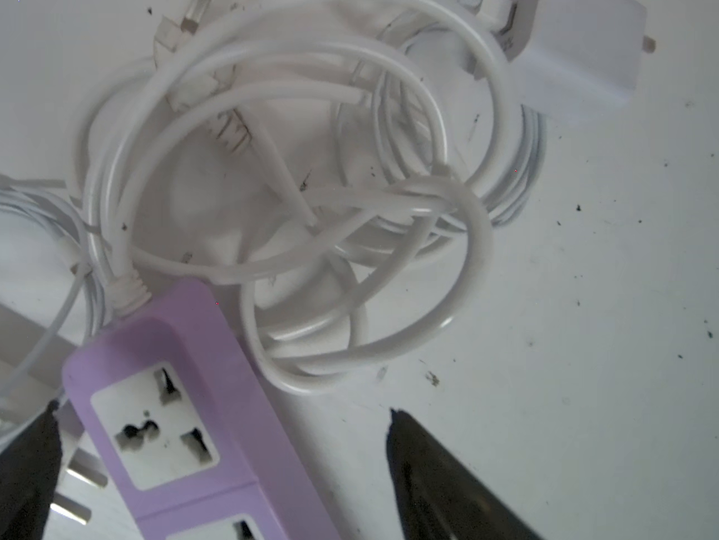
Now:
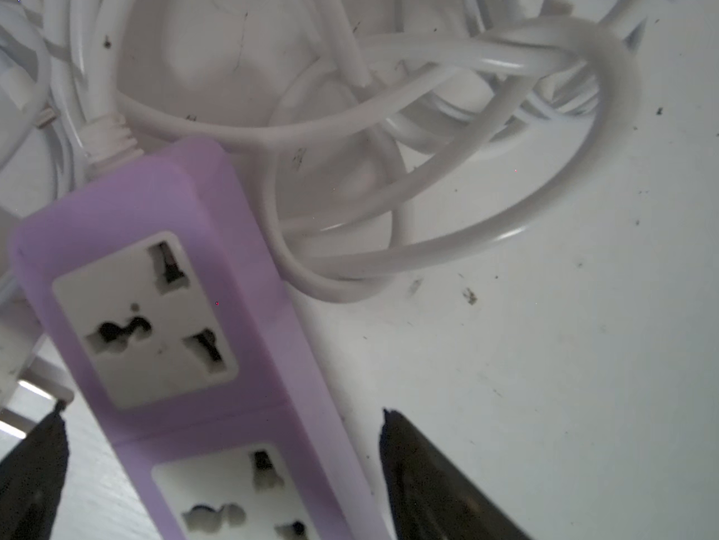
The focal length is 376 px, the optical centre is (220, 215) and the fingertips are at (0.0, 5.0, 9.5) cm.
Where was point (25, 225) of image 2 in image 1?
[73, 357]
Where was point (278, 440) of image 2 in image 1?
[253, 513]
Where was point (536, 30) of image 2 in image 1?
[426, 186]
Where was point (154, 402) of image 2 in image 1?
[163, 484]
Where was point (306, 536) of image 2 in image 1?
out of view
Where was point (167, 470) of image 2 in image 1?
[176, 539]
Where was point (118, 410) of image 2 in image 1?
[138, 491]
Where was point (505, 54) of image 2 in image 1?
[407, 201]
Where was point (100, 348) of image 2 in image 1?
[124, 443]
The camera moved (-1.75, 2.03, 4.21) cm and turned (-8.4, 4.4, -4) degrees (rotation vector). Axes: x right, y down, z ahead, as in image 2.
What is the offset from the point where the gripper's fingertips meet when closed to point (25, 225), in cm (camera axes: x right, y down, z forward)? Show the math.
Same point in image 1: (73, 357)
Lens distortion: small, but non-square pixels can throw off triangulation
Estimated depth ≈ 8.1 cm
Right of the camera = (x - centre x) × depth / focal length = (25 - 220) × 8.1 / 376 = -4.2 cm
Down from the camera = (y - centre y) × depth / focal length = (225 - 215) × 8.1 / 376 = 0.2 cm
From the fingertips = (right, down, depth) - fingertips = (-4.2, 0.2, 8.1) - (0.0, 5.0, 9.5) = (-4.2, -4.8, -1.4) cm
Is that point where the fingertips would close? no
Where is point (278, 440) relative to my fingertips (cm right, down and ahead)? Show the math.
Same point in image 1: (253, 513)
Lens distortion: small
With the camera's turn undone = (253, 513) rotated by (8.4, -4.4, 4) degrees = (205, 432)
Shift in x = 205 - 278 = -73 px
Pixels from centre = 205 - 220 = -15 px
Depth = (focal length × move right - pixels from centre × move ahead) / shift = (376 × (-1.75) - (-15) × 4.21) / (-73) = (-658 - (-63.15)) / (-73) = -594.85 / (-73) = 8.1 cm
Right of the camera ≈ 1.3 cm
Down from the camera ≈ 4.6 cm
From the fingertips = (right, down, depth) - fingertips = (1.3, 4.6, 8.1) - (0.0, 5.0, 9.5) = (1.3, -0.4, -1.4) cm
Is that point where the fingertips would close? maybe
